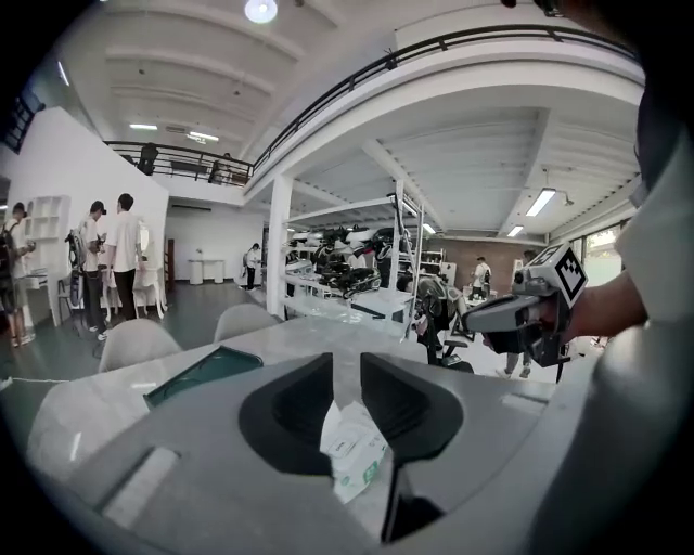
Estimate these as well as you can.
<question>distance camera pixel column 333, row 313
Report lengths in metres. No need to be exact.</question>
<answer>2.21 metres</answer>
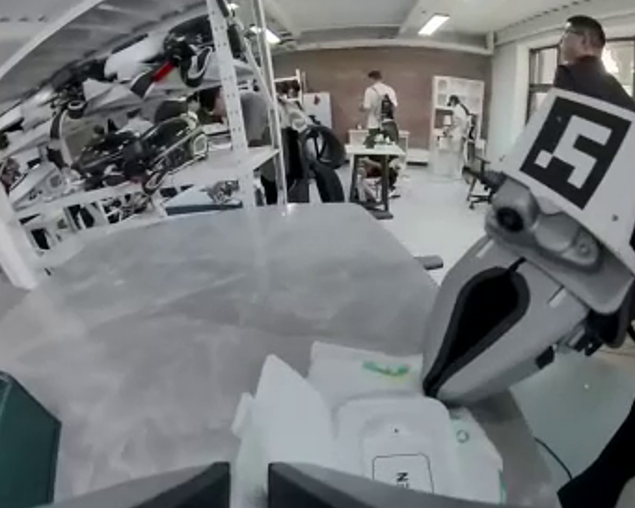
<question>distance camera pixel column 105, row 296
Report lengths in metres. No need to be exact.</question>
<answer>0.34 metres</answer>
